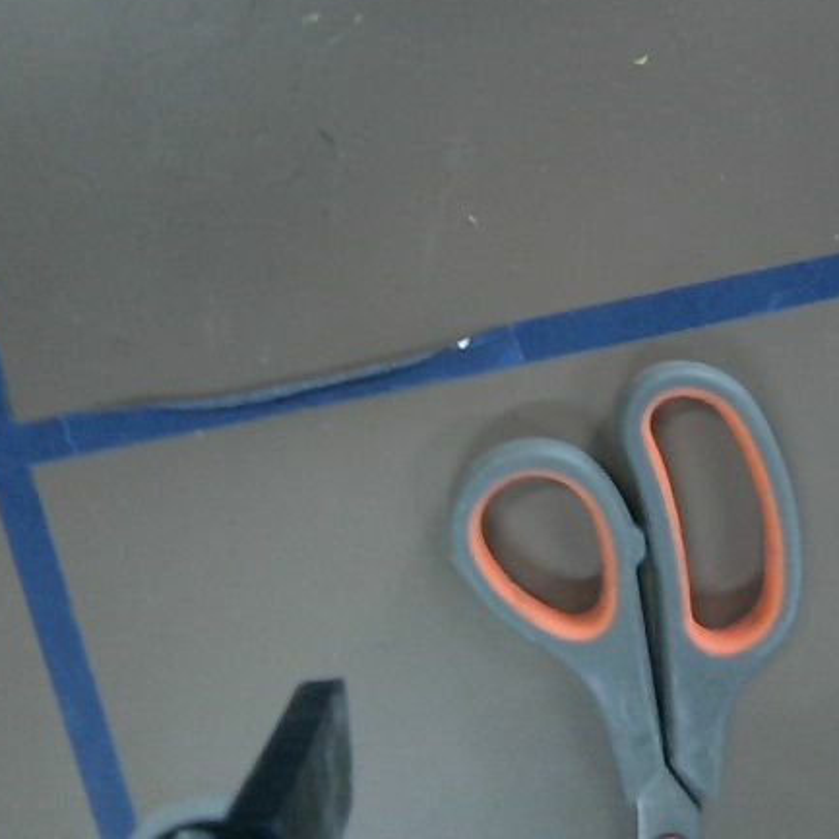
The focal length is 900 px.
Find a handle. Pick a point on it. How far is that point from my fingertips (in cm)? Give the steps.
Where the fingertips would meet: pixel (605, 701), depth ≈ 16.0 cm
Handle: pixel (710, 663), depth ≈ 21.5 cm
Forward = object depth − fingertip depth = 21.5 − 16.0 = 5.5 cm
Right of the fingertips ≈ 2.9 cm
Down from the fingertips ≈ 1.1 cm
Distance = √(forward² + right² + down²) = √(5.5² + 2.9² + 1.1²) = 6.3 cm
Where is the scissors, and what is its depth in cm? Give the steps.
Pixel: (661, 673)
Edges: (564, 664), (795, 507)
Size in pixels = √((795 − 564)² + (664 − 507)²) = 279 px
True size ≈ 6.6 cm
Distance = focal length × true size ÷ size in pixels = 900 × 6.6 ÷ 279 = 21.3 cm
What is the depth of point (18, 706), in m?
0.215
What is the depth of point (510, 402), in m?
0.207
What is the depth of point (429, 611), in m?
0.215
